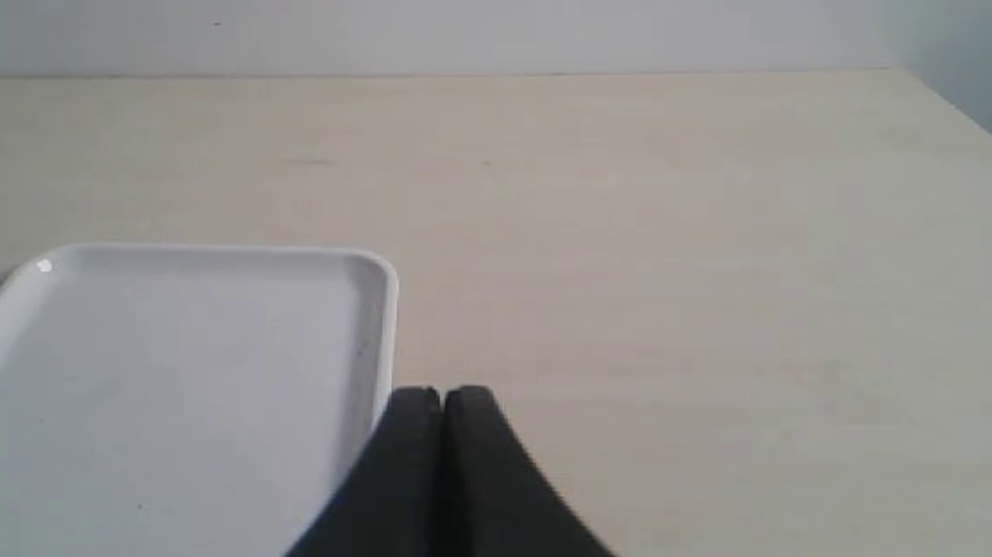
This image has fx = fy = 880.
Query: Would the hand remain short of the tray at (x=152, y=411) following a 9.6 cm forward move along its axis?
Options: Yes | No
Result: Yes
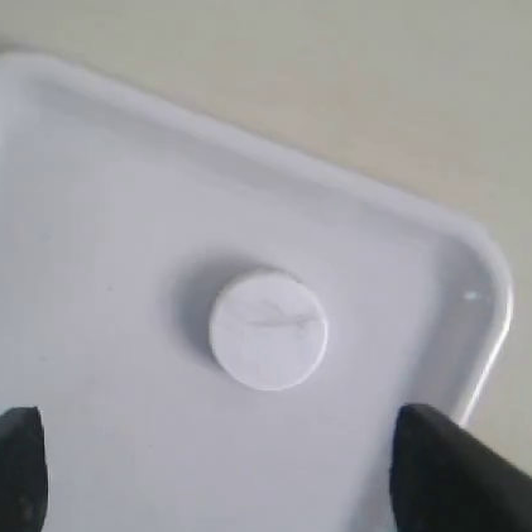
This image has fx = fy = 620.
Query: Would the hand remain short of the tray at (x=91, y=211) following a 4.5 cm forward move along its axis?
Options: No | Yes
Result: Yes
